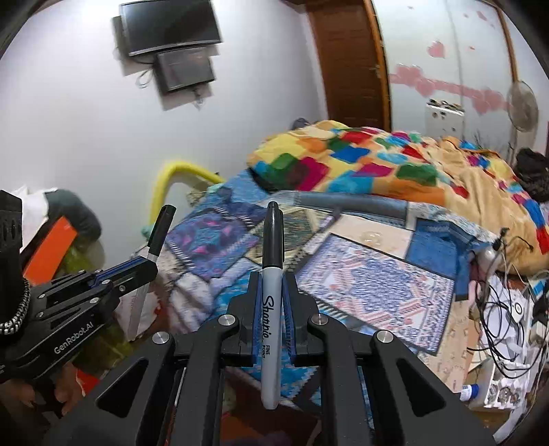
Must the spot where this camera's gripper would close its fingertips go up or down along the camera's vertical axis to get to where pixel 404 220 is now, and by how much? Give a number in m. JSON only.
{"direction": "up", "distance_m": 0.054}

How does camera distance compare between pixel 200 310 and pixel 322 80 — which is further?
pixel 322 80

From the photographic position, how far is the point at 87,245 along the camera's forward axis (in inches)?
31.65

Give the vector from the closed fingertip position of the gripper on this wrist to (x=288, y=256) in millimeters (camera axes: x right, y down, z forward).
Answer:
(44, 29, 346)

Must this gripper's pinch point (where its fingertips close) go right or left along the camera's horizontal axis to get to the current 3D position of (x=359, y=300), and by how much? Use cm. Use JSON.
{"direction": "right", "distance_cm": 16.5}

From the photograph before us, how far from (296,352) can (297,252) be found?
412mm

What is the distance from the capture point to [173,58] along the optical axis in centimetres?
84.7

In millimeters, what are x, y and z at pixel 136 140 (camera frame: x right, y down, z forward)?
(-736, -485, 946)

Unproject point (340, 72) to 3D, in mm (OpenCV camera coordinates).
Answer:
(922, -1968, 2059)

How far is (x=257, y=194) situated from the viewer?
87.6 cm

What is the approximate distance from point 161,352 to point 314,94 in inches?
118.82

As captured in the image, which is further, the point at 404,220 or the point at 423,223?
the point at 404,220

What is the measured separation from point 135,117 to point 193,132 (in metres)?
0.421

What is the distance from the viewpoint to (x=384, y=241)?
43.4 centimetres

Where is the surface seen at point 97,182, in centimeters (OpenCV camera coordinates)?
(-89.0, -23.2, 82.3)

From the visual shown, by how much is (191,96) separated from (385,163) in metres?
1.210

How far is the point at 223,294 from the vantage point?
422 mm

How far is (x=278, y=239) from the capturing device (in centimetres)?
12.9

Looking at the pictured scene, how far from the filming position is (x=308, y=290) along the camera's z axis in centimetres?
39.1

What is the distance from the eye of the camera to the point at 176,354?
0.061 m

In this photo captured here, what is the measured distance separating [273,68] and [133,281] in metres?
2.211

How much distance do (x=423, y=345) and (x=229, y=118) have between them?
1671mm

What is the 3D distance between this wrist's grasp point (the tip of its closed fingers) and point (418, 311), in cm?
32.9

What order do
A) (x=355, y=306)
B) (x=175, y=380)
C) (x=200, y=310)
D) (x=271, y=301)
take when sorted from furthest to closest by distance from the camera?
1. (x=200, y=310)
2. (x=355, y=306)
3. (x=271, y=301)
4. (x=175, y=380)

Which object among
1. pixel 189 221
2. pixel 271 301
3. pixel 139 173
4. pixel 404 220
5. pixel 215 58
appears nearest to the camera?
pixel 271 301

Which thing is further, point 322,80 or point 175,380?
point 322,80

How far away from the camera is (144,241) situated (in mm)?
1136
